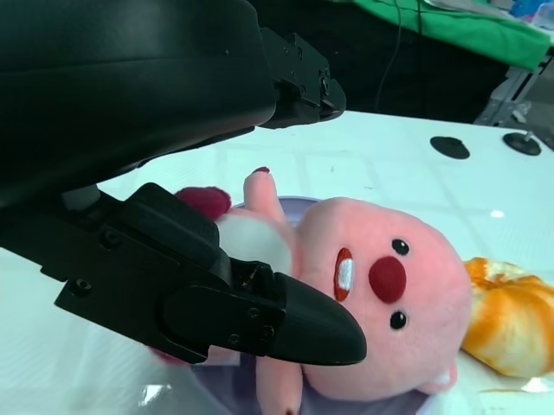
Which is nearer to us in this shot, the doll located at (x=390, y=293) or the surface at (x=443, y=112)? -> doll located at (x=390, y=293)
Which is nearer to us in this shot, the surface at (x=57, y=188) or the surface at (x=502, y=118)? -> surface at (x=57, y=188)
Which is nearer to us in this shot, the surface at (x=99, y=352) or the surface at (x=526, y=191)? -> surface at (x=99, y=352)
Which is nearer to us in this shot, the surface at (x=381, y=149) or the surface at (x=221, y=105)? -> surface at (x=221, y=105)
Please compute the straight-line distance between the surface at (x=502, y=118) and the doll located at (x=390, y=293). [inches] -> 32.4
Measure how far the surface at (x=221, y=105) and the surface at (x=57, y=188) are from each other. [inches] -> 1.4
